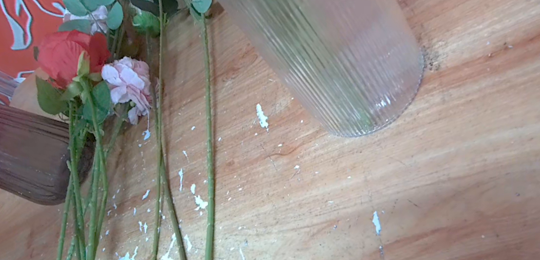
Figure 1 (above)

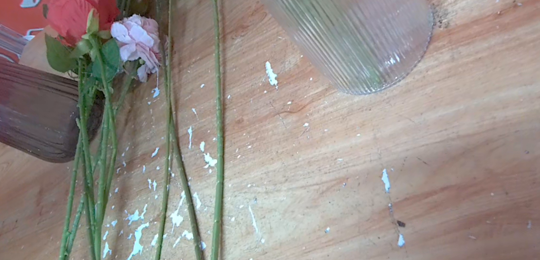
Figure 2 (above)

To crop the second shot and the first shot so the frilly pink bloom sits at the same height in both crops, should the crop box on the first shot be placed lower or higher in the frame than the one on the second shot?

lower

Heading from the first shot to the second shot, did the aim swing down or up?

down

